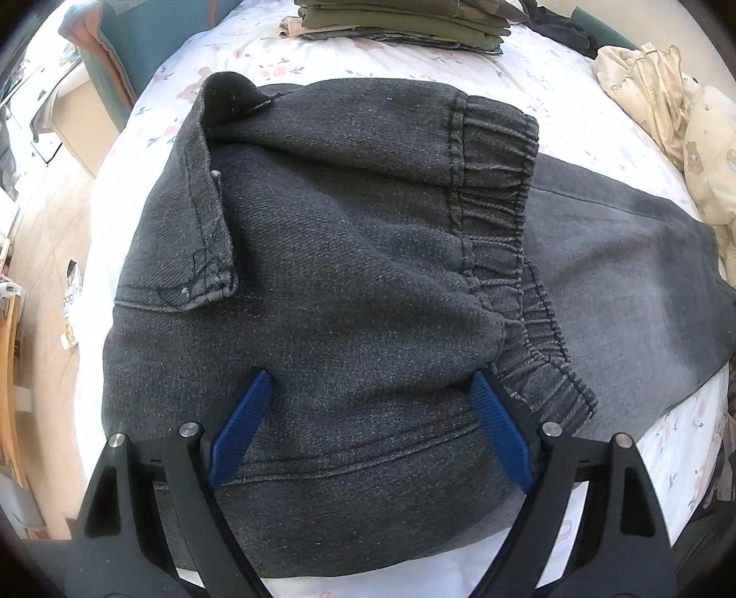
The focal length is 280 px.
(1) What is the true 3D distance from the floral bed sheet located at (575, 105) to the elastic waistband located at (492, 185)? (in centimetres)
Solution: Roughly 39.7 centimetres in a straight line.
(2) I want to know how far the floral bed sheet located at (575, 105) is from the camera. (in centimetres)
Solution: Somewhere near 27.8 centimetres.
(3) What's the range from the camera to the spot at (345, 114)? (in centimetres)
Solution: Its depth is about 10.6 centimetres.
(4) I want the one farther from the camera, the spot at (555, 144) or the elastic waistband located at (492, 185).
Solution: The spot at (555, 144), it's more distant.
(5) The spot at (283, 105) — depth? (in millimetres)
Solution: 106 millimetres from the camera.
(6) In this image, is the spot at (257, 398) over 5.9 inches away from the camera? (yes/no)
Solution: no
